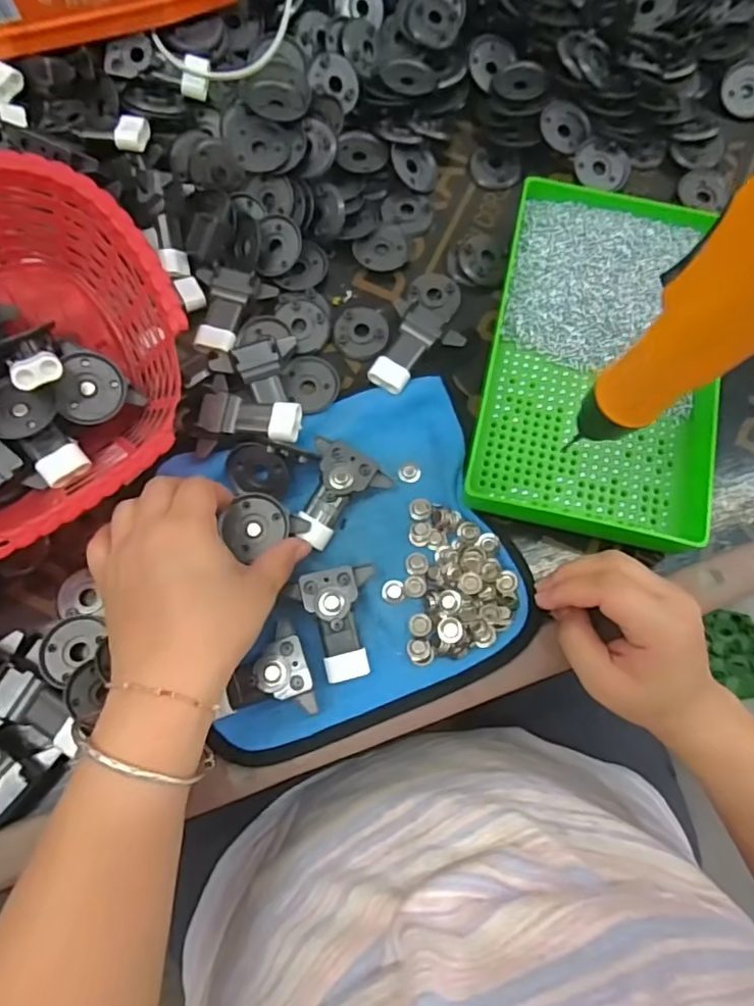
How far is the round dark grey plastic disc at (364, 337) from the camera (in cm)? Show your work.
Edge pixels: (332, 333), (389, 333)
True span: about 4.0 cm
Span in the image = 389 - 332 = 57 px
Focal length: about 600 px
Distance from the camera = focal length * true span / span in the image = 600 * 4.0 / 57 = 42.1 cm
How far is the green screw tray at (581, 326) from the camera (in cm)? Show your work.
Edge pixels: (595, 190), (597, 539)
True span: about 23.4 cm
Span in the image = sqrt((597 - 595)^2 + (539 - 190)^2) = 349 px
Distance from the camera = focal length * true span / span in the image = 600 * 23.4 / 349 = 40.2 cm
